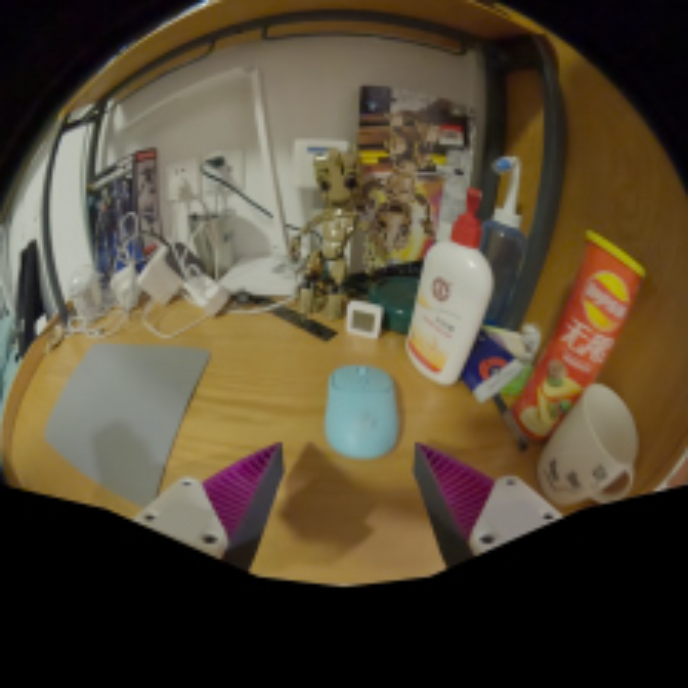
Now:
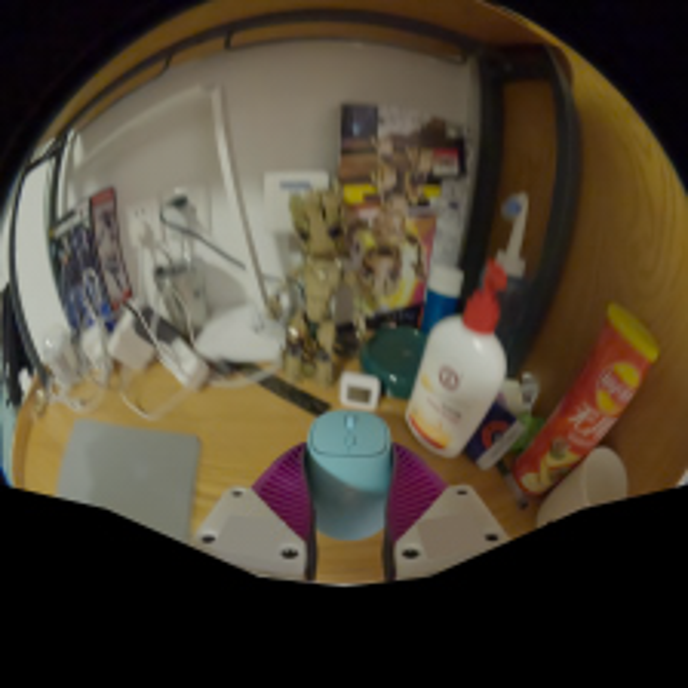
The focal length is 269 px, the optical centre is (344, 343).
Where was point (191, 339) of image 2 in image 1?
[216, 277]
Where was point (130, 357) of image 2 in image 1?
[156, 289]
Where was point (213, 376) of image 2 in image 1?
[232, 305]
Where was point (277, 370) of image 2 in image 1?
[292, 302]
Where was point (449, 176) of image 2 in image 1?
[454, 147]
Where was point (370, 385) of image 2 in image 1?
[373, 311]
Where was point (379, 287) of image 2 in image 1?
[391, 240]
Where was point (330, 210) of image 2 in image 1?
[347, 164]
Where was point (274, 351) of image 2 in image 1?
[291, 288]
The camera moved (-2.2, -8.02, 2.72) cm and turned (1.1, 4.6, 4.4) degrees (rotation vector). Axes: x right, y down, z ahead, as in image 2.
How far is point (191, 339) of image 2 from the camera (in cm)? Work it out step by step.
In image 1: (216, 277)
Lens distortion: too large to triangulate
Depth ≈ 37.2 cm
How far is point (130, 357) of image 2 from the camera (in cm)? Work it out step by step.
In image 1: (156, 289)
Lens distortion: too large to triangulate
Depth ≈ 31.6 cm
